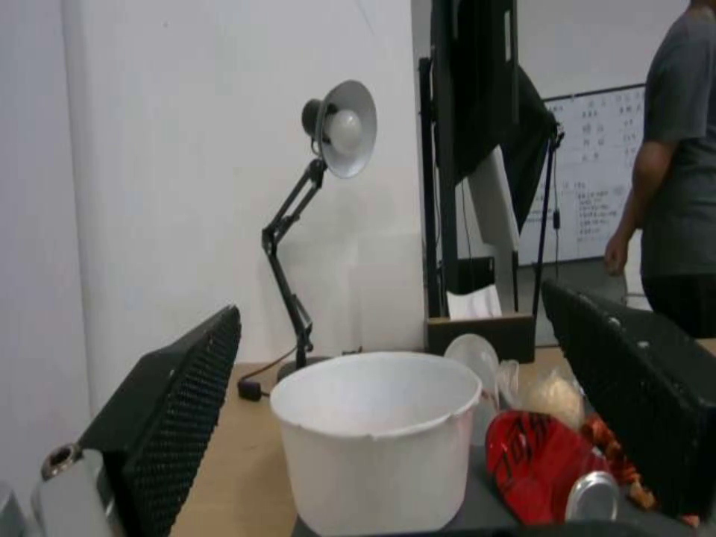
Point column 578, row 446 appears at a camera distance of 32.6 cm.
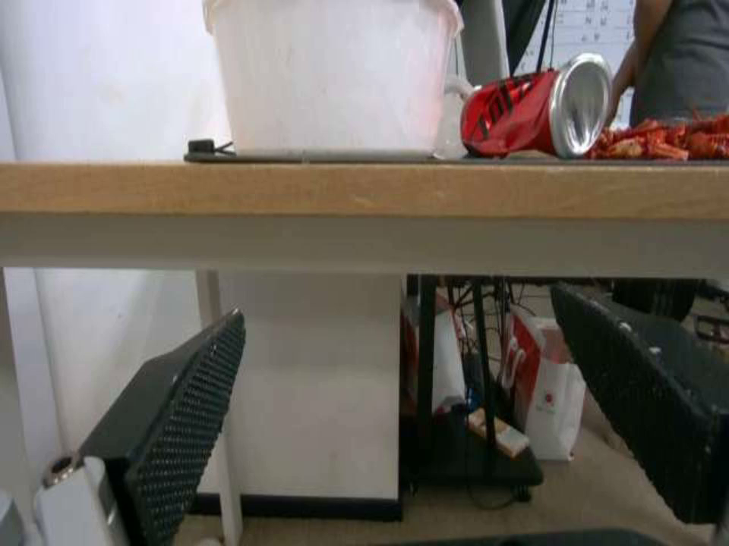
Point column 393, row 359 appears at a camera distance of 92.2 cm.
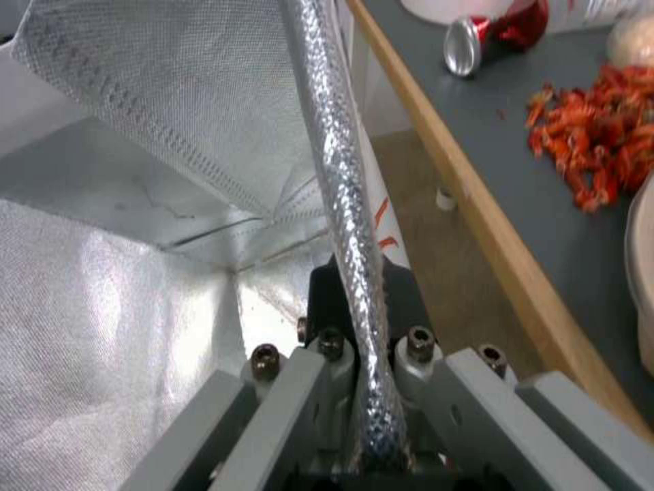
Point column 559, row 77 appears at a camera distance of 38.8 cm.
